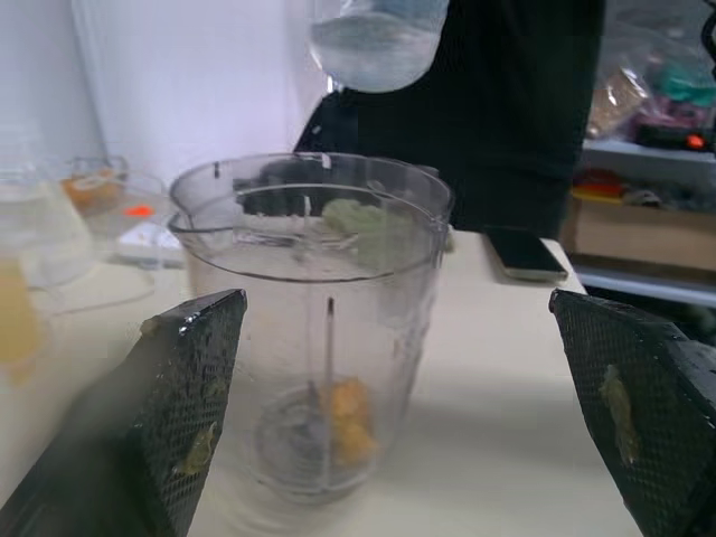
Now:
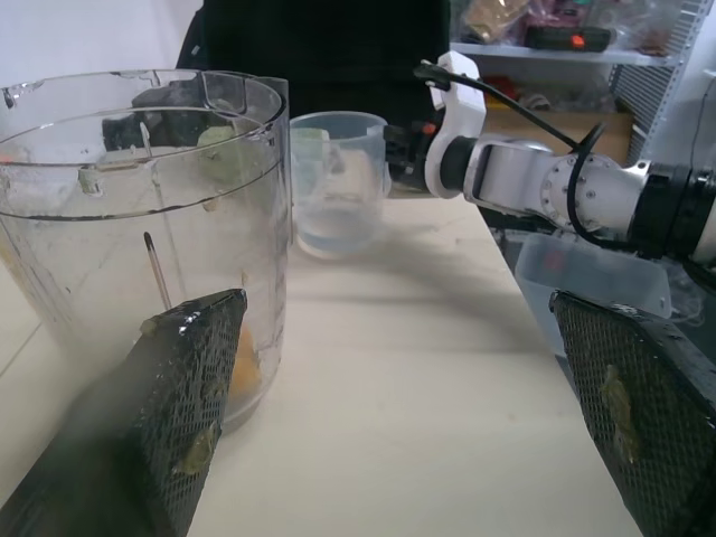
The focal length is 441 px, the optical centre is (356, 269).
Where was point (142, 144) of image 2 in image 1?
[303, 215]
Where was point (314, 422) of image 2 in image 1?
[423, 504]
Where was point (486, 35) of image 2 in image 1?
[594, 130]
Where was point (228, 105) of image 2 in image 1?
[382, 186]
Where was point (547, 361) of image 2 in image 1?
hidden
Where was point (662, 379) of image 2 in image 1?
on the gripper
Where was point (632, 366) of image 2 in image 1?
on the gripper
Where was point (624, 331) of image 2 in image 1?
on the gripper
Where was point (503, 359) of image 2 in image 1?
hidden
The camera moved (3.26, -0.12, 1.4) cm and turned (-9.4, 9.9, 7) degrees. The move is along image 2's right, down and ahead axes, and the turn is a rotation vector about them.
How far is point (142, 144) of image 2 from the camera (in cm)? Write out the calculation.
Match in image 1: (303, 215)
Lens distortion: small
Corrected for the turn = (303, 215) rotated by (9.4, -9.9, -7) degrees = (209, 148)
Shift in x = 209 − 142 = 67 px
Pixels from centre = 209 − 356 = -147 px
Depth = (focal length × move right − pixels from centre × move ahead) / shift = (441 × 3.26 − (-147) × 1.4) / 67 = (1437.66 − (-205.8)) / 67 = 1643.46 / 67 = 24.5 cm
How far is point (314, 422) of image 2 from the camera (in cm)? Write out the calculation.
Match in image 1: (423, 504)
Lens distortion: small
Corrected for the turn = (423, 504) rotated by (9.4, -9.9, -7) degrees = (366, 411)
Shift in x = 366 − 314 = 52 px
Pixels from centre = 366 − 356 = 10 px
Depth = (focal length × move right − pixels from centre × move ahead) / shift = (441 × 3.26 − 10 × 1.4) / 52 = (1437.66 − 14) / 52 = 1423.66 / 52 = 27.4 cm
